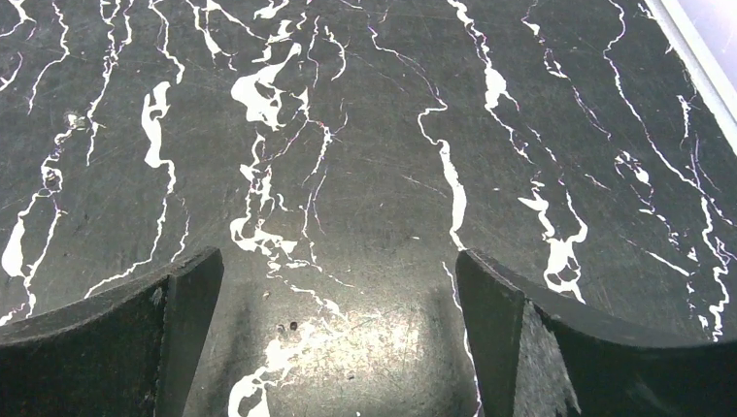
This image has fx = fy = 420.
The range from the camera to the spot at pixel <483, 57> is 0.235 meters.
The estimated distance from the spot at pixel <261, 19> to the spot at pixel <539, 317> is 0.226 meters.
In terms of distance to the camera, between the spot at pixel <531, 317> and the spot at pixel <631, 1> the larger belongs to the spot at pixel <631, 1>.
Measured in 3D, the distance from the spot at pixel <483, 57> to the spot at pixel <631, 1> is 0.110 meters.
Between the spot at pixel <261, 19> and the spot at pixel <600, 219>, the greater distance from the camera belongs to the spot at pixel <261, 19>.
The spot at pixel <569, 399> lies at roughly 0.074 meters from the camera.
